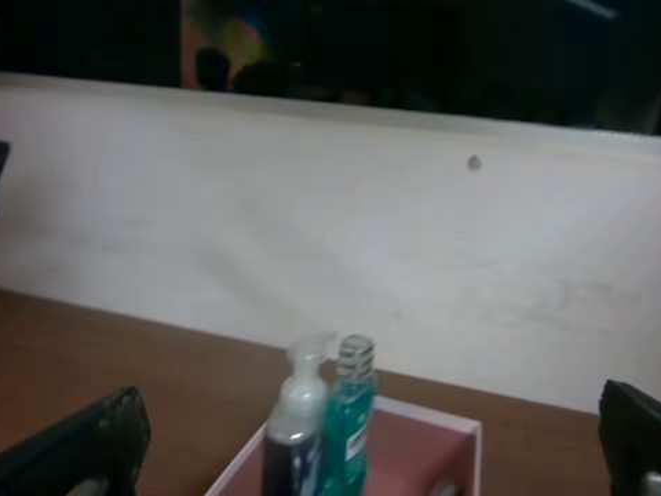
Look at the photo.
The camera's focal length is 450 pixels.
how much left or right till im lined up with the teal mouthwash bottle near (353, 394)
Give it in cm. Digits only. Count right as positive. -0.9
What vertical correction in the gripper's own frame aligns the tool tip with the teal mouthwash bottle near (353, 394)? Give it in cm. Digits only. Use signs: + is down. 20.9
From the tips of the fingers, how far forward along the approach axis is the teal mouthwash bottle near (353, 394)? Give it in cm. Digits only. 23.1
